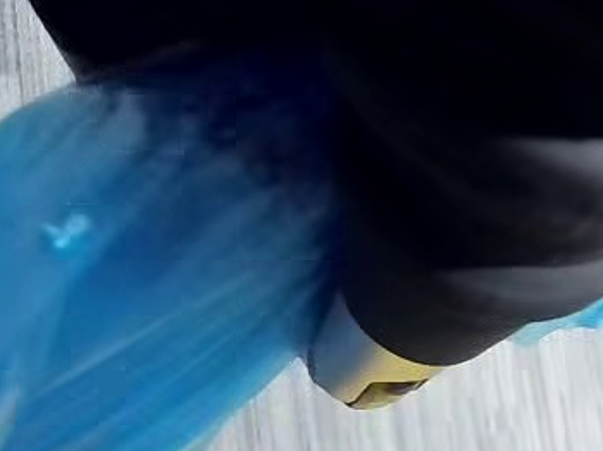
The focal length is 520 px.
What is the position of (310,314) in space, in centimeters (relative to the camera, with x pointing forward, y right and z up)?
(10.4, 0.2, -1.8)

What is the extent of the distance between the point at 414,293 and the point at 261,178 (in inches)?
1.42

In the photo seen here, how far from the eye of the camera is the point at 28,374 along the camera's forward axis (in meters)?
0.097

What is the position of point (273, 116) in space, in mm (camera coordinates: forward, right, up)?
(95, -5, 18)

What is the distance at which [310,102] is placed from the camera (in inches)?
3.66

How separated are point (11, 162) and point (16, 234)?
12mm

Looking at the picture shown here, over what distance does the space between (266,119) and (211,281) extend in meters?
0.032

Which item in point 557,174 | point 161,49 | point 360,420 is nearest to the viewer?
point 557,174

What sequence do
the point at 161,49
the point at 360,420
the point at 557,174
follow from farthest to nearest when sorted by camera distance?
the point at 360,420
the point at 161,49
the point at 557,174

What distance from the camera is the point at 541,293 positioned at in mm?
74

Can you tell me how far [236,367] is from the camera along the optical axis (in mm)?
106

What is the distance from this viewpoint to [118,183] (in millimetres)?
97

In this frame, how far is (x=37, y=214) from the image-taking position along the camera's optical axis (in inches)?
3.79

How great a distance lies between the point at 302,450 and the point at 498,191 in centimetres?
85.4

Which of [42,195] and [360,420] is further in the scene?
[360,420]

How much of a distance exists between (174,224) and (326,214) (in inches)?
1.10

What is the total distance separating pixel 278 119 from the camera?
0.311ft

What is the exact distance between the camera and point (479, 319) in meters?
0.080

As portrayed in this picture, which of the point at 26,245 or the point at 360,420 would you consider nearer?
the point at 26,245

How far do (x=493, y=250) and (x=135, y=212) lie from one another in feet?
0.207

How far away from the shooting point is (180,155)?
97mm

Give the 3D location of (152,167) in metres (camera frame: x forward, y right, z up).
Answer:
(0.097, -0.026, 0.010)
